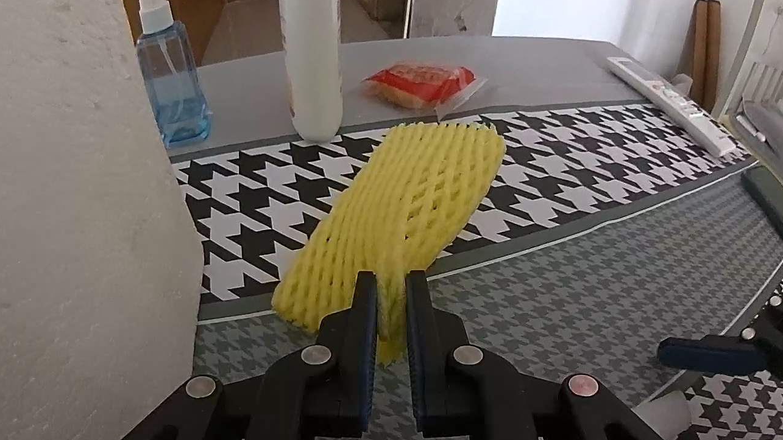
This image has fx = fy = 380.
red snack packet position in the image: (421,85)
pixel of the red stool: No red stool in this image.
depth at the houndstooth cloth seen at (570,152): 26.0 cm.
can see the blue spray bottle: Yes.
